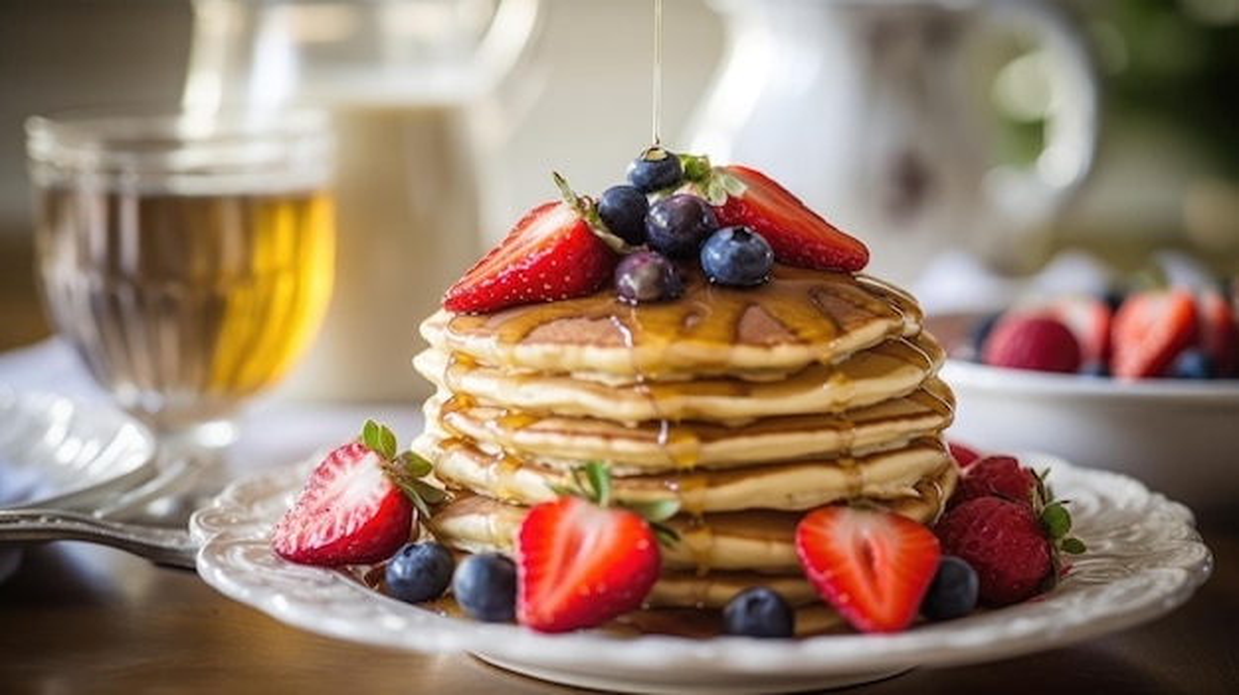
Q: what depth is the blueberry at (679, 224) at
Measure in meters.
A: Approx. 0.566 m
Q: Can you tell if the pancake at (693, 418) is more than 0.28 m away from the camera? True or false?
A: True
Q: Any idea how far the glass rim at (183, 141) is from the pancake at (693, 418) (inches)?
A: Approx. 11.4 in
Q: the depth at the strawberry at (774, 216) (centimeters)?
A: Approx. 58.6 cm
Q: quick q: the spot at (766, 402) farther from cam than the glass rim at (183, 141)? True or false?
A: False
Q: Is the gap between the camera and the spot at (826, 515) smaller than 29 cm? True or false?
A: False
